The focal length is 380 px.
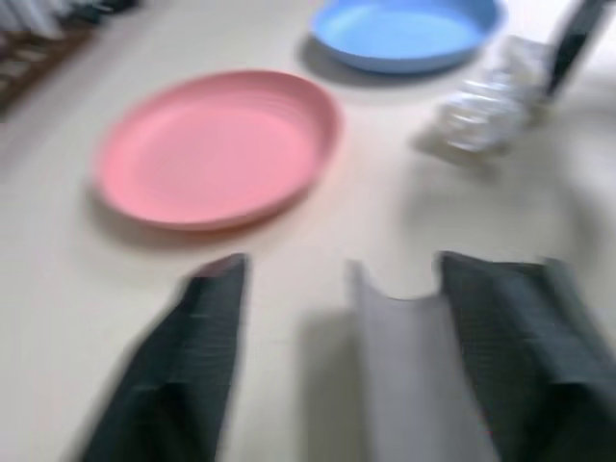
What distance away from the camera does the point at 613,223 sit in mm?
217

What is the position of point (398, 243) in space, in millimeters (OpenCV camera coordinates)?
(55, 6, 231)

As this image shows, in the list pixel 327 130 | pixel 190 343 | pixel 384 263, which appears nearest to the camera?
pixel 190 343

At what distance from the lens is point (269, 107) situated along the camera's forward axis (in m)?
0.34

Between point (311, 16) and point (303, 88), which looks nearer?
point (303, 88)

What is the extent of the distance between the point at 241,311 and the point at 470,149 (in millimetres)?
237

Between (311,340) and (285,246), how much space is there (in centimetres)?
6.6

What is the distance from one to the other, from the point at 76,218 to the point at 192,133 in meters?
0.12

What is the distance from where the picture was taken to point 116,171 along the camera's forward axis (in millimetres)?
306

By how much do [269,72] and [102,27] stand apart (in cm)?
38.5

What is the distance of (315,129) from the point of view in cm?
31.1

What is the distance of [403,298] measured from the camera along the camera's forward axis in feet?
0.67

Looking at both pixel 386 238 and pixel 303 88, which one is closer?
pixel 386 238

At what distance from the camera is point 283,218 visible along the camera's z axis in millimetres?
258

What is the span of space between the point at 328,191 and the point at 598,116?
8.14 inches

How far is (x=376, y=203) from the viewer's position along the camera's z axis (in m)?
0.26

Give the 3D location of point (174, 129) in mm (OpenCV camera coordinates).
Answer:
(-122, -95, 345)

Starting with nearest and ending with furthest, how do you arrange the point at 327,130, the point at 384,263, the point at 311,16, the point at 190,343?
1. the point at 190,343
2. the point at 384,263
3. the point at 327,130
4. the point at 311,16

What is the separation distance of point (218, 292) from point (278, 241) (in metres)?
0.17

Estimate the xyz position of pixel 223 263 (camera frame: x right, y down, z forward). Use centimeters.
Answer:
(-2.1, 0.8, 9.4)

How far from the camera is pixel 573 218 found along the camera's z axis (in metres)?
0.22

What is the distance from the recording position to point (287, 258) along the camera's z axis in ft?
0.77

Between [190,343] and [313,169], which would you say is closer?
[190,343]
